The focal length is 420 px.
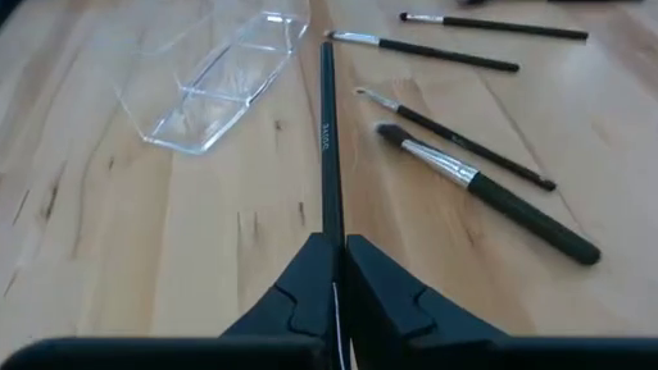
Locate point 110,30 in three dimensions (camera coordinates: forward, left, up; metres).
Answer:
(0.407, 0.223, 0.159)

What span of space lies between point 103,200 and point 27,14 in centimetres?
35.2

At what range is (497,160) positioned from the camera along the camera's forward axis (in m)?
0.25

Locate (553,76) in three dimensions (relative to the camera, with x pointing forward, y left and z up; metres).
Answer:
(0.297, -0.155, 0.076)

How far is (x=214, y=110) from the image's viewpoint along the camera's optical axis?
305mm

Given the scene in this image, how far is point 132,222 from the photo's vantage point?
0.24 m

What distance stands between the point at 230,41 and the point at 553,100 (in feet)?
0.86

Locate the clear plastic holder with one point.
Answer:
(214, 83)

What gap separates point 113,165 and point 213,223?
3.82 inches

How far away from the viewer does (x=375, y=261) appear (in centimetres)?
8.8

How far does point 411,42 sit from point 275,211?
7.49 inches

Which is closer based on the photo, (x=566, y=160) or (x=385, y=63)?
(x=566, y=160)

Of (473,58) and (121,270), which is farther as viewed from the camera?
(473,58)

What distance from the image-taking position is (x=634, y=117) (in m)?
0.27

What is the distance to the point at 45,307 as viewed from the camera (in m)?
0.21

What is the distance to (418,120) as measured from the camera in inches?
10.83

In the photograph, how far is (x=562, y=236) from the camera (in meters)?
0.21

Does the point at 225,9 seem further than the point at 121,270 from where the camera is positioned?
Yes
